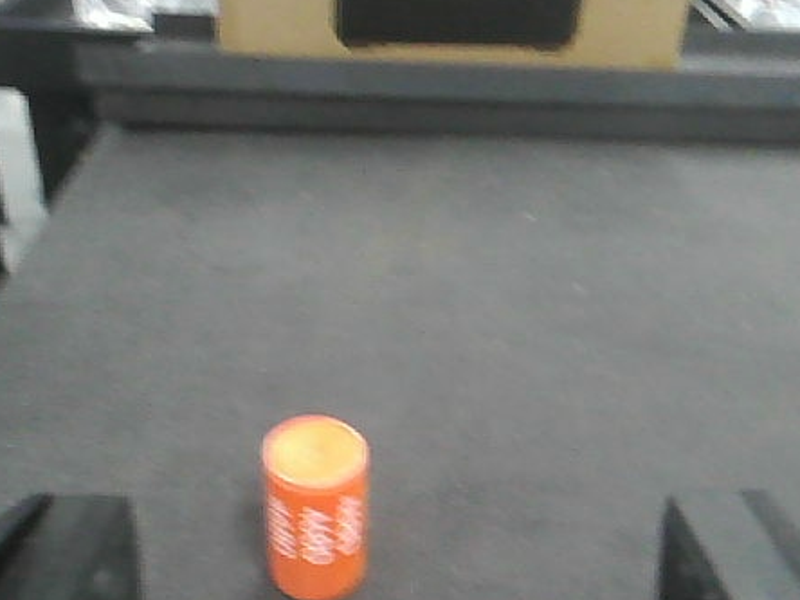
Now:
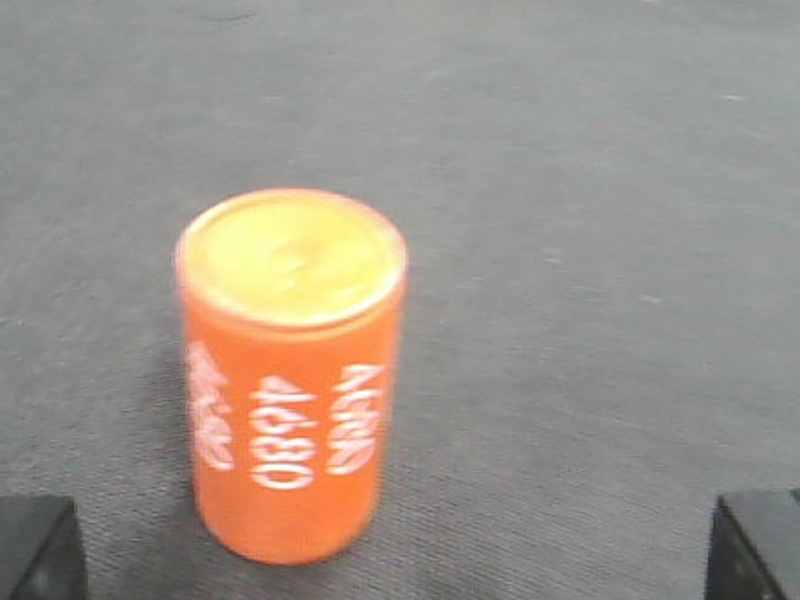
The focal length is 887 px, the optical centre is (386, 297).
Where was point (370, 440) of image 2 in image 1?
[359, 536]
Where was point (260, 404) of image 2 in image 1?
[306, 523]
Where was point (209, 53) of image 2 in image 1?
[239, 300]
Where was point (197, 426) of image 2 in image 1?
[278, 537]
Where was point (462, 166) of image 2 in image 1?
[404, 361]
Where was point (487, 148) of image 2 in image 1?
[419, 346]
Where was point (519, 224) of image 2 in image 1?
[440, 397]
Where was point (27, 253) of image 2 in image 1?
[157, 450]
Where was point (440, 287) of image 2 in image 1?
[393, 443]
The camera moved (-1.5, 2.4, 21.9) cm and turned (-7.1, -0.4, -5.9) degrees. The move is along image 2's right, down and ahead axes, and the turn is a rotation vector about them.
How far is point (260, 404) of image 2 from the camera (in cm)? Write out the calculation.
Match in image 1: (306, 523)
Lens distortion: small
Without the rotation = (306, 523) rotated by (7.1, 0.4, 5.9) degrees = (297, 400)
Parallax in x = 297 − 260 = 37 px
Pixels from centre = 297 − 386 = -89 px
Depth = (focal length × move right − pixels from centre × move ahead) / parallax = (887 × (-1.5) − (-89) × 21.9) / 37 = (-1330.5 − (-1949.1)) / 37 = 618.6 / 37 = 16.7 cm
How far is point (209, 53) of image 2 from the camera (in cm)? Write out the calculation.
Match in image 1: (239, 300)
Lens distortion: small
Without the rotation = (239, 300) rotated by (7.1, 0.4, 5.9) degrees = (250, 175)
Parallax in y = 175 − 53 = 122 px
Pixels from centre = 175 − 297 = -122 px
Depth = (focal length × move down − pixels from centre × move ahead) / parallax = (887 × 2.4 − (-122) × 21.9) / 122 = (2128.8 − (-2671.8)) / 122 = 4800.6 / 122 = 39.3 cm
